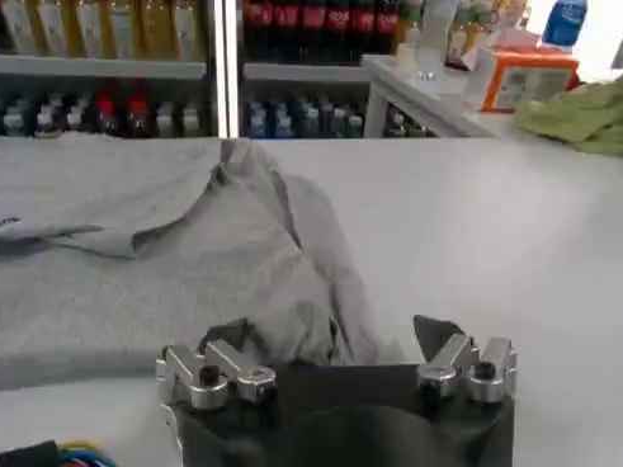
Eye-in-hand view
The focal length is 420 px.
From where this photo was taken, how far away is pixel x=371, y=188? 38.8 centimeters.
From where this photo was taken, how far away is pixel x=579, y=174? 46.7 centimeters.
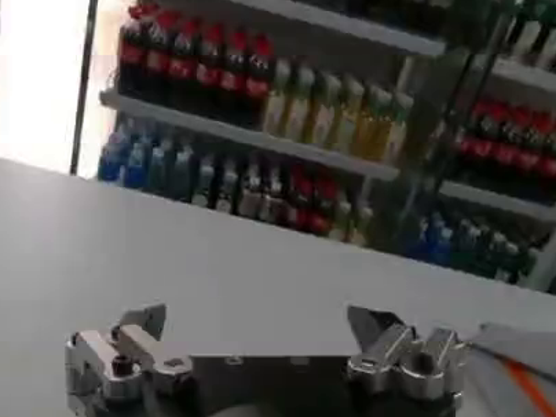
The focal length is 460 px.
From where this photo was taken, how far away is pixel x=65, y=15? 176.1 centimeters.
From where this photo was taken, how far away is pixel x=226, y=196? 137.4 centimeters.
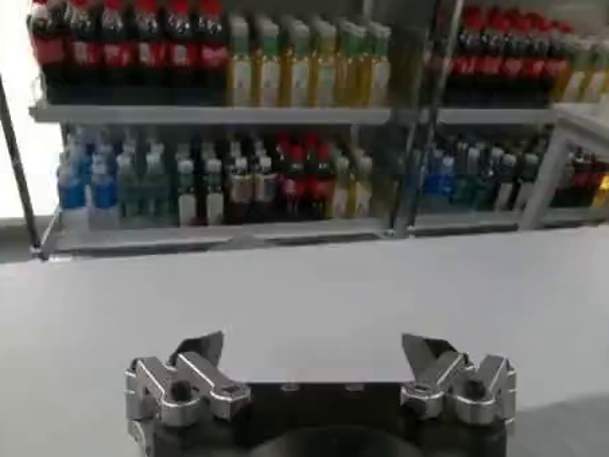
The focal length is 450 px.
From where this photo was taken, how far away is pixel x=2, y=163? 167.1 centimeters.
From where this photo was taken, how far away is pixel x=297, y=158? 121.2 centimeters.
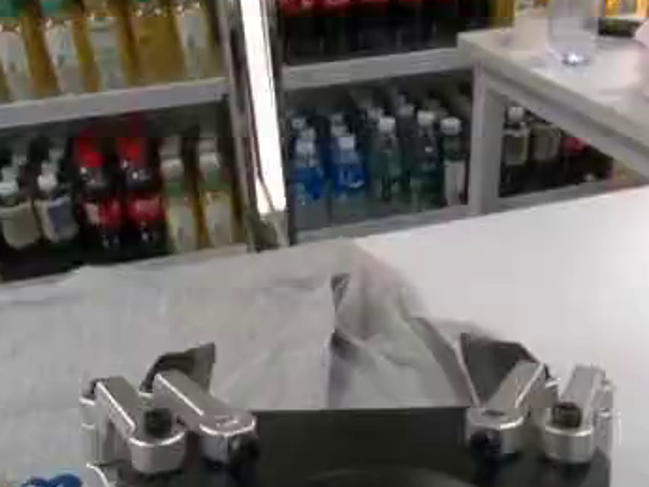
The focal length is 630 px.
From where this photo was taken, how far away is pixel x=593, y=68? 78.3 centimeters.
From where this photo was taken, how far away is pixel x=202, y=115? 130.7 centimeters.
